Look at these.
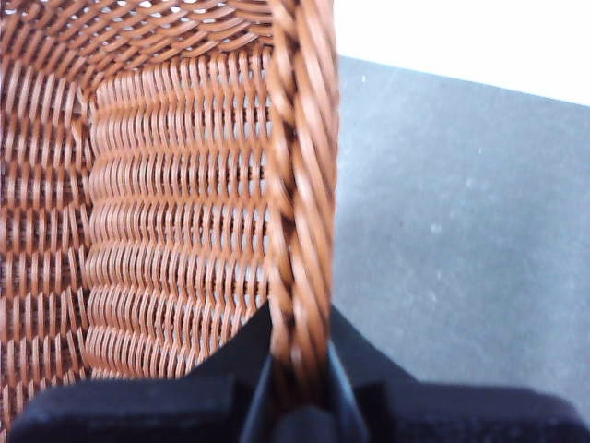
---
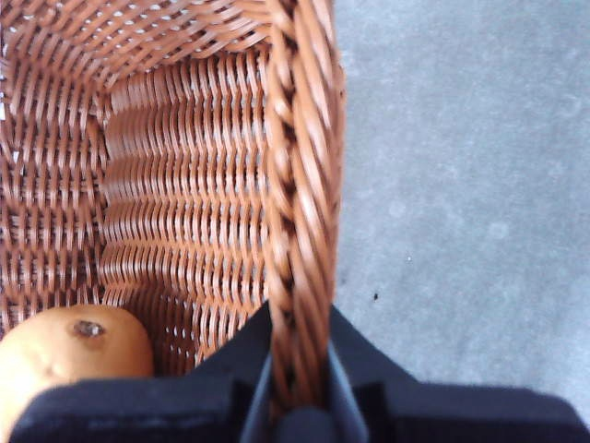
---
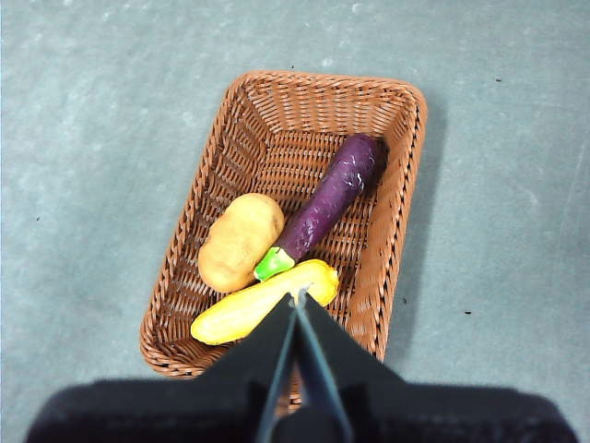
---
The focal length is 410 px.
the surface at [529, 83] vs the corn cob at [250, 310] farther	The surface at [529, 83]
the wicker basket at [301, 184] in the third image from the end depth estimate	93 mm
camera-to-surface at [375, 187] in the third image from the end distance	540 mm
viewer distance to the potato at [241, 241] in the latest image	340 mm
